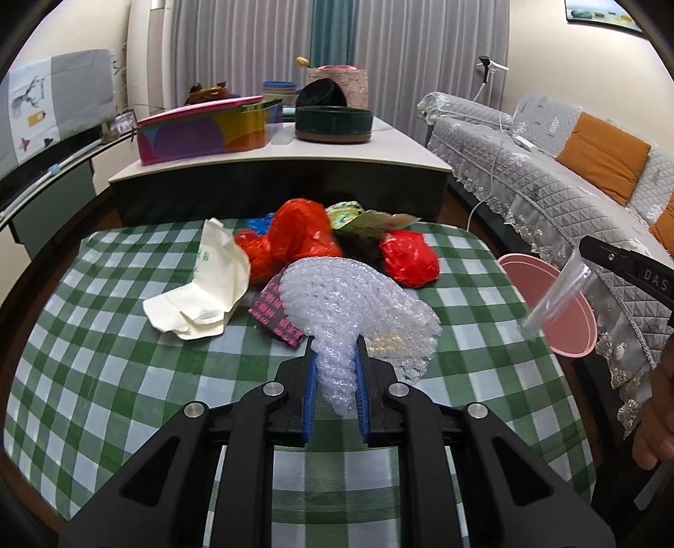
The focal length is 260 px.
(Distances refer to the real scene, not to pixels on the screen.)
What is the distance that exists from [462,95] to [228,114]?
231.3cm

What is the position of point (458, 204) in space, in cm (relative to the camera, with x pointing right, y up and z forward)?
(64.8, 37.5, 124.5)

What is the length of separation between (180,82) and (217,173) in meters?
2.17

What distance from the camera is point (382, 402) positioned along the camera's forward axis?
7.2 centimetres

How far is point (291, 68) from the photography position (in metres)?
1.56

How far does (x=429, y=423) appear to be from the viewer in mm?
59

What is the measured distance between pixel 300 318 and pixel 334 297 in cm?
1.7

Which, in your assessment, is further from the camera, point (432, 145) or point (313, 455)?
point (432, 145)

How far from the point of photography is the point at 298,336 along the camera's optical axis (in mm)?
220

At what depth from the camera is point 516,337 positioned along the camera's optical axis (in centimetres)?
23.6

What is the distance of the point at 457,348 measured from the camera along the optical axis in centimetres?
22.7

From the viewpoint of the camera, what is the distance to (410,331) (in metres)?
0.12

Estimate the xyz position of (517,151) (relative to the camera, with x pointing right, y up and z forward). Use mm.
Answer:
(733, 499, 775)

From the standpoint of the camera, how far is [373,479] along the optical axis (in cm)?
13.9

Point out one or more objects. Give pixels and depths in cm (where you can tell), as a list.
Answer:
- pink patterned packet [270, 312]: 21.9 cm
- white foam fruit net [358, 304]
- cream paper bag [211, 283]: 25.8 cm
- green checked table [105, 337]

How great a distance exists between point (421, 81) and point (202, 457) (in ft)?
7.97

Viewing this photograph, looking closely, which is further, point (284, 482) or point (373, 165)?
point (373, 165)

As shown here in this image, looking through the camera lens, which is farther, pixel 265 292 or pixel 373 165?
pixel 373 165
